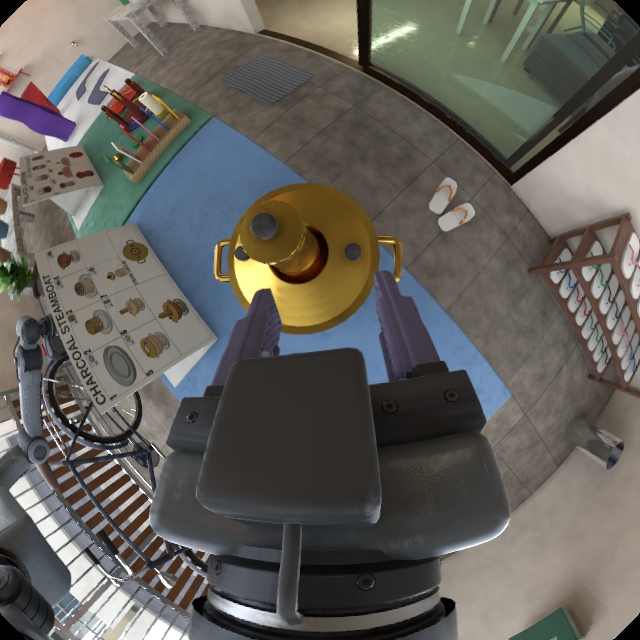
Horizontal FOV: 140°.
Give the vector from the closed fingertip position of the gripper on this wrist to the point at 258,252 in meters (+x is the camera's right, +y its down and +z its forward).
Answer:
(-0.059, -0.049, 0.071)

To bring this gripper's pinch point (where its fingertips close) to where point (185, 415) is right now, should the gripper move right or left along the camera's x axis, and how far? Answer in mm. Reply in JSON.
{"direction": "left", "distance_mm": 47}

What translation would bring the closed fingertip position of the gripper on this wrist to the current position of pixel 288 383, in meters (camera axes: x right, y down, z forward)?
(-0.009, 0.026, -0.107)

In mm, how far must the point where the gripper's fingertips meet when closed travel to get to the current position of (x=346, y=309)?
200

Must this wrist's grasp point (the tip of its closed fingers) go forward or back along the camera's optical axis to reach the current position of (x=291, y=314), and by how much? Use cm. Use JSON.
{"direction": "forward", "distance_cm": 20.3}

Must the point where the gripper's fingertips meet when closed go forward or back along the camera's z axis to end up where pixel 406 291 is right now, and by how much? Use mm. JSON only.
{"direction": "forward", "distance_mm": 338}

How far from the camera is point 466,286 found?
122.1 cm

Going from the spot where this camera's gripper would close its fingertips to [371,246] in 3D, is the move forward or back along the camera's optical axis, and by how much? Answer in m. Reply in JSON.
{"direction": "forward", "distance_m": 0.187}

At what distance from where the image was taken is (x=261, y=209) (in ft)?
0.741

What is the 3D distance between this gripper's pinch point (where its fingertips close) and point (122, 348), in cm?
45.1

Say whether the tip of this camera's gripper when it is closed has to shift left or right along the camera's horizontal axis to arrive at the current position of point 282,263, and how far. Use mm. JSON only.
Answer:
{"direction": "left", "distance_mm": 40}

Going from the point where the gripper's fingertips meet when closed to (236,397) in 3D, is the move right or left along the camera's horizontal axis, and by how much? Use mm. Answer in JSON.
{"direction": "left", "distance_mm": 20}

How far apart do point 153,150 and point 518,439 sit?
7.391 feet

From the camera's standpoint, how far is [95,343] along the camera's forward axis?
36.2 cm

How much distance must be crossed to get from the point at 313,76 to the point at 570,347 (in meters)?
2.474

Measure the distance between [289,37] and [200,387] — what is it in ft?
8.281

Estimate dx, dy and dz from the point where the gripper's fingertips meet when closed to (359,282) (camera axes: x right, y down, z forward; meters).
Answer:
(0.050, -0.038, 0.191)

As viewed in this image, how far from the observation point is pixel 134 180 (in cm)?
54.1

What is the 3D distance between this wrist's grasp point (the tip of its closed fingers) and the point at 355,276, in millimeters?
199

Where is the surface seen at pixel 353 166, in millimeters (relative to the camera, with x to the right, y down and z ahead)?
(183, -837, 1252)
